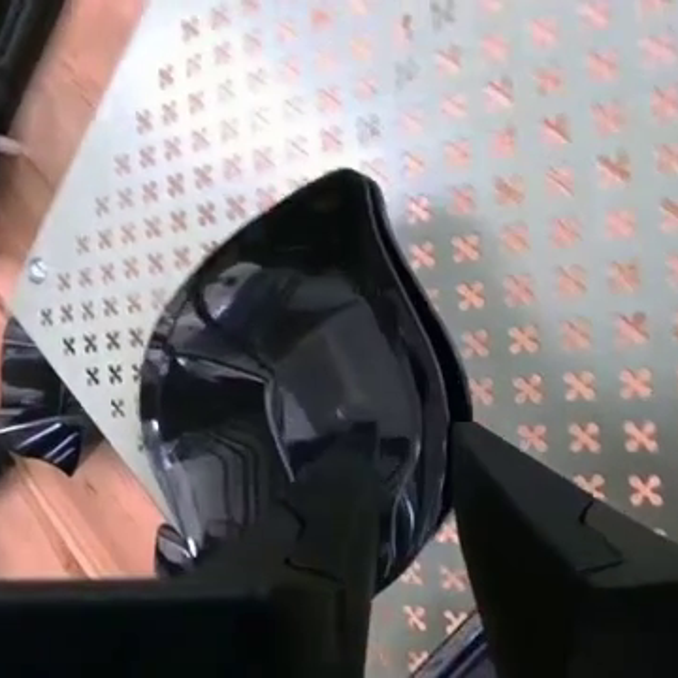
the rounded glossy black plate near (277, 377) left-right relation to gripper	left
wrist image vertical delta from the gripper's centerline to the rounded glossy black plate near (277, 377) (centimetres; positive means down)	-0.1
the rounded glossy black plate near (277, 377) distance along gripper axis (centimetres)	2.7
